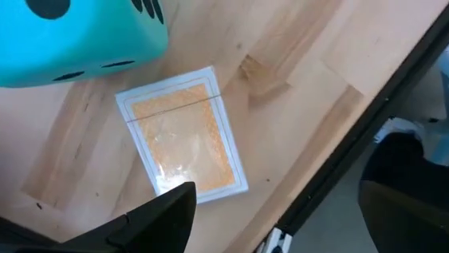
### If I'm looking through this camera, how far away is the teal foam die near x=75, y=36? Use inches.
3.9

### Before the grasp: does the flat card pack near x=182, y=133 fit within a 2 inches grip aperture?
No

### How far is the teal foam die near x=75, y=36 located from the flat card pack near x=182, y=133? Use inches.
3.4

